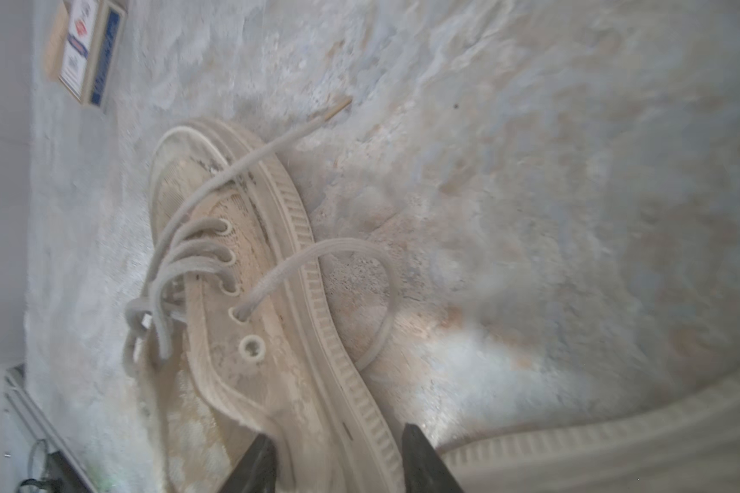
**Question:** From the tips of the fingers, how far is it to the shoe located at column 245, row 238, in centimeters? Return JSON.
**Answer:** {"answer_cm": 9.8}

